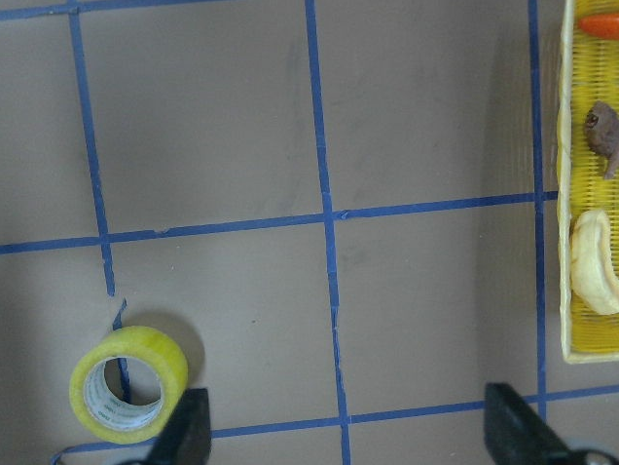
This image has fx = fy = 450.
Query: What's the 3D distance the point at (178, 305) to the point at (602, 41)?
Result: about 54.0 cm
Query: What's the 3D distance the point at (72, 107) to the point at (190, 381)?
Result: about 32.4 cm
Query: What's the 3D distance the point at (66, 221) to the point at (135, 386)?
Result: about 20.0 cm
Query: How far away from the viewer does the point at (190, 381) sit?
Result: about 51.5 cm
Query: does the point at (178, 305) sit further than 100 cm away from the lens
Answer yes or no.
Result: no
